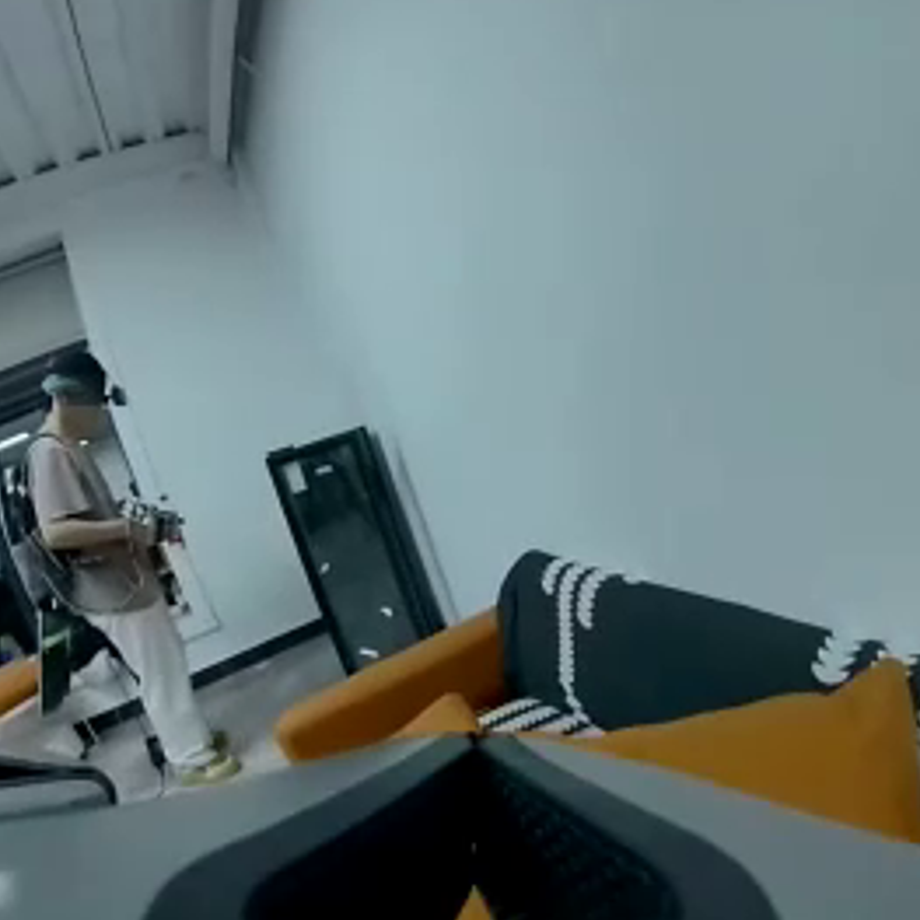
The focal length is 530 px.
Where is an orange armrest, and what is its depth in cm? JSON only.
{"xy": [463, 659], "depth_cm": 115.0}
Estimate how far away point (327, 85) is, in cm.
127.5
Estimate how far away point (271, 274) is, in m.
2.486
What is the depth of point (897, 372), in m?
0.420
